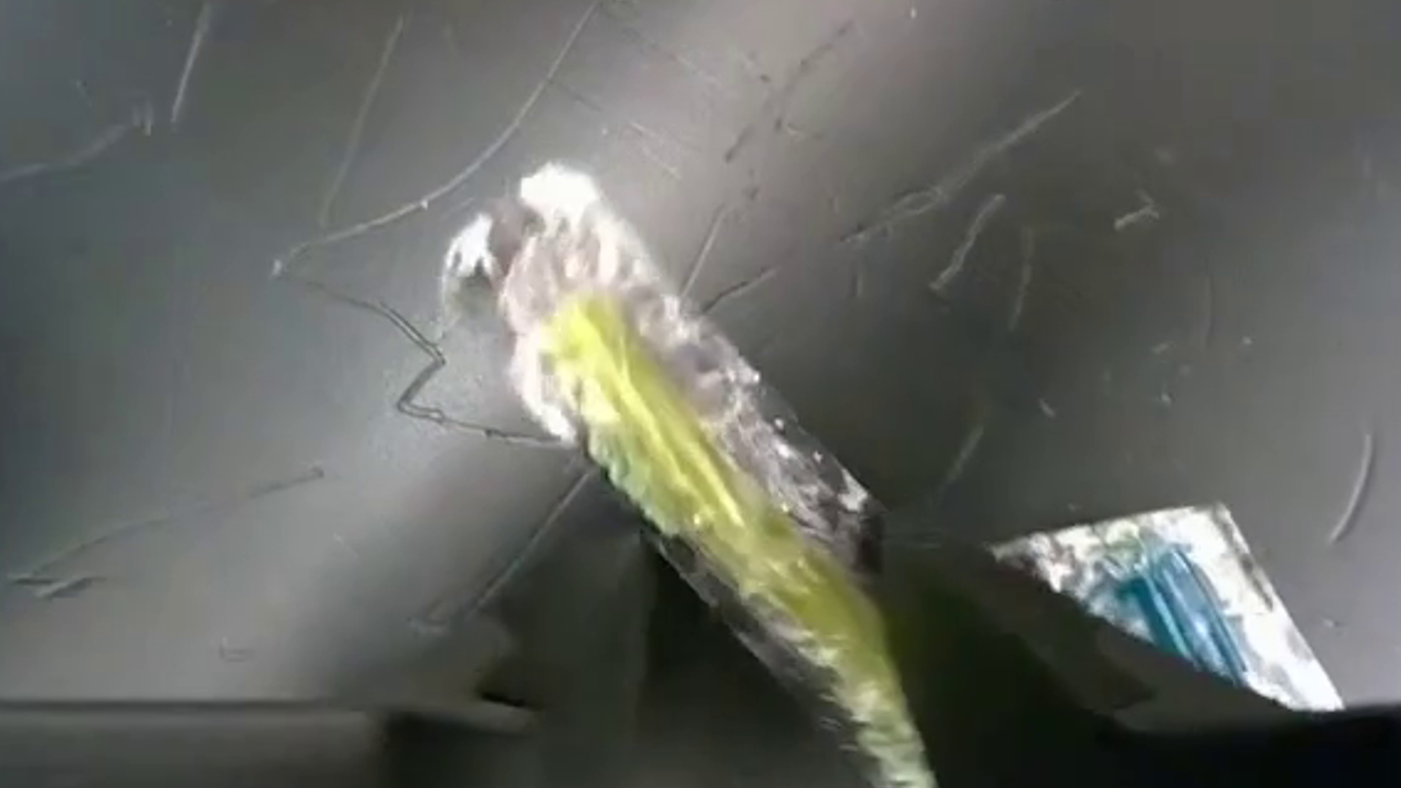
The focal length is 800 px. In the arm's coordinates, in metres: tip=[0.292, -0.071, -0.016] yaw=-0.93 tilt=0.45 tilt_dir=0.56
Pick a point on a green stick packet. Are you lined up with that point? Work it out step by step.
Green stick packet: at (705, 495)
Spot straight below the gripper: (761, 552)
Error right in the image ≈ -0.009 m
Error up in the image ≈ 0.008 m
Image right, in the arm's axes = (cos(yaw), sin(yaw)) = (cos(-0.93), sin(-0.93)) = (0.598, -0.802)
Image up, in the arm's axes = (-sin(yaw), cos(yaw)) = (0.802, 0.598)
Move = error right · image right + error up · image up = -0.009 · (0.598, -0.802) + 0.008 · (0.802, 0.598) = (0.001, 0.012) m
Target = tip + move = (0.292, -0.071) + (0.001, 0.012) = (0.293, -0.059) m
Distance to move = √(0.001² + 0.012²) = 0.012 m
Lined up (within 0.02 m)? 0.012 < 0.02, so yes
